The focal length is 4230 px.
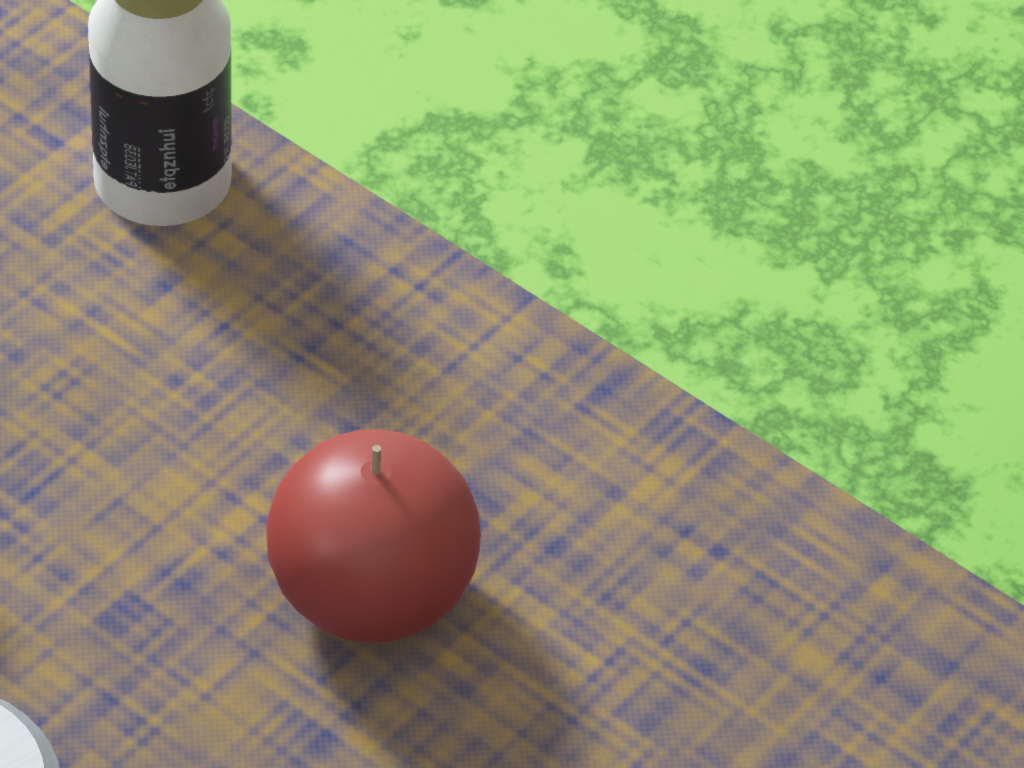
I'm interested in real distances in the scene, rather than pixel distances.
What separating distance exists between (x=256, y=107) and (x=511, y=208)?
172 mm

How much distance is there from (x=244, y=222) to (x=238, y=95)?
4.036 ft

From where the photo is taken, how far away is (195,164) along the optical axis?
51.76 inches

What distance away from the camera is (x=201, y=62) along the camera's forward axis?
1.284 m

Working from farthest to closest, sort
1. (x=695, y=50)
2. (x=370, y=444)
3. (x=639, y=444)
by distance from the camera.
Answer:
(x=695, y=50)
(x=639, y=444)
(x=370, y=444)

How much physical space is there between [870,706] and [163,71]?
28.7 cm

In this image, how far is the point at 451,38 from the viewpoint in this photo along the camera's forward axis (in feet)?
8.519

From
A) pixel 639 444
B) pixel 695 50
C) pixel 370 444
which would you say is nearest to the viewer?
pixel 370 444

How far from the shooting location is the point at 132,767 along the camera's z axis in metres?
1.191

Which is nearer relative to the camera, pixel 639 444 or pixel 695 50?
pixel 639 444

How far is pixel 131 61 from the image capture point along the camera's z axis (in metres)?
1.281

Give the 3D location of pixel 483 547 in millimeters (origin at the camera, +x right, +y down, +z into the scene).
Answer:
(-8, 48, 1250)

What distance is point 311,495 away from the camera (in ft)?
3.913

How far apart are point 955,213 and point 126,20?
1298mm

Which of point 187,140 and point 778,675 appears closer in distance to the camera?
point 778,675

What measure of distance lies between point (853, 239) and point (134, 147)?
1235mm

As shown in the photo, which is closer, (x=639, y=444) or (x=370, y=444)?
(x=370, y=444)

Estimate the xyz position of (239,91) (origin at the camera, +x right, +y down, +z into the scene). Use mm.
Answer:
(-165, -177, 2557)

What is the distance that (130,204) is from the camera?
1326 millimetres

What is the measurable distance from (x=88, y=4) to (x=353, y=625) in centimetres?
145.2

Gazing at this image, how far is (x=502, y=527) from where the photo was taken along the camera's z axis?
49.44 inches

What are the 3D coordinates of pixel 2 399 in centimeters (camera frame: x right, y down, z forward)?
(-15.4, 0.5, 128.0)

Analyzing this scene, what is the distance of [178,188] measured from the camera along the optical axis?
1.319m
